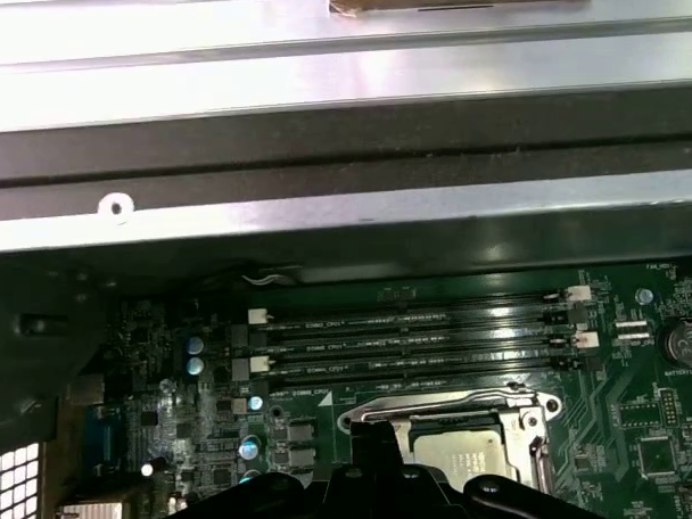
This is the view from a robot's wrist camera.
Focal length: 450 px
From the point at (x=150, y=157), how far is the case wall located at (x=319, y=133)? ~26 mm.
What's the camera's distance to the case wall located at (x=319, y=133)? ~68 mm.
How far does the camera sit from the point at (x=217, y=446)? ~201 mm.
how far is it the point at (x=647, y=419) to the point at (x=615, y=58) ~199 mm.
How far back from the lens is the point at (x=615, y=58)? ~261 mm.
Give an estimate of the distance between the point at (x=191, y=188) and the point at (x=330, y=357). ~151 mm.
